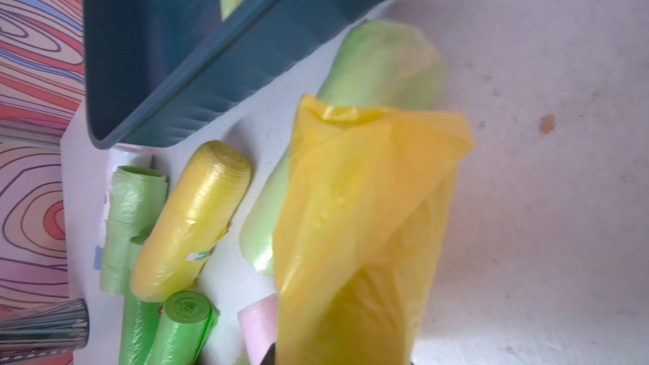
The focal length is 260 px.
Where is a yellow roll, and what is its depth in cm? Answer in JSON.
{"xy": [212, 184], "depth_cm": 20.9}
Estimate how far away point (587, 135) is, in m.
0.11
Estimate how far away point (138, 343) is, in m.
0.28
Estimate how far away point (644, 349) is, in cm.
10.5
